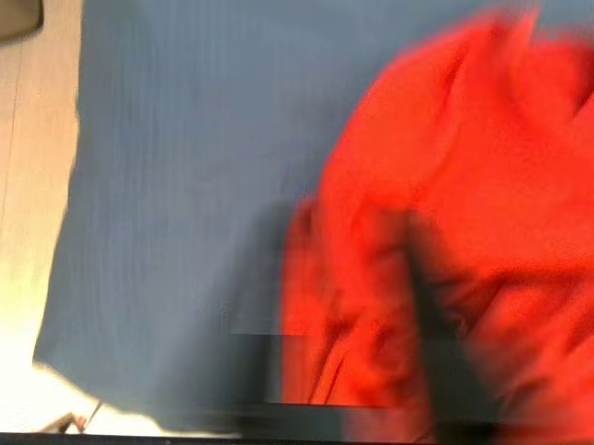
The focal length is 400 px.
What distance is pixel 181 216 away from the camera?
0.23 m

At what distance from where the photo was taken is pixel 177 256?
0.760 ft

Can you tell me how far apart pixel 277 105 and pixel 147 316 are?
14.5 centimetres

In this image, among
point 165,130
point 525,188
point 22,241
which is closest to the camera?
point 525,188

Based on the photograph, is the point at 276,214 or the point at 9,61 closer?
the point at 276,214

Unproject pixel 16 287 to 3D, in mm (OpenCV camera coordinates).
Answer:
(-573, 133, 829)

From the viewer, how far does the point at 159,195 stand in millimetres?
235

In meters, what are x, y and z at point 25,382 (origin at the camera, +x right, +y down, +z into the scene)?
(-0.539, 0.319, 0.804)

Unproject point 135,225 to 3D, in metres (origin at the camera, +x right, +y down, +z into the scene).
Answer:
(-0.094, 0.002, 0.236)

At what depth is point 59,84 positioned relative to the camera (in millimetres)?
885

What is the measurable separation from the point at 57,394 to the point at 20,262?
27.7 centimetres

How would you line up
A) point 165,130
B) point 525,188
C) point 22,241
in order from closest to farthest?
point 525,188 < point 165,130 < point 22,241

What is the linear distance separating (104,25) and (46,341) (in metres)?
0.21

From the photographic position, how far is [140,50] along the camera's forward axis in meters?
0.25

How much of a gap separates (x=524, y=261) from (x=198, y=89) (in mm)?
200

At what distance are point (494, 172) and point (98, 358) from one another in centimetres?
25.5

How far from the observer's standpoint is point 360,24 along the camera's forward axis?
243 mm

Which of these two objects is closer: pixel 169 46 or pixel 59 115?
pixel 169 46

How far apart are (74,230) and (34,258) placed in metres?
0.72

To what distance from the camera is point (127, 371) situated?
253mm

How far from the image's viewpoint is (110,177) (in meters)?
0.24

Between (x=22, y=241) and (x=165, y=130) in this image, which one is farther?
(x=22, y=241)

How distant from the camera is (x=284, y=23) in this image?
9.63 inches
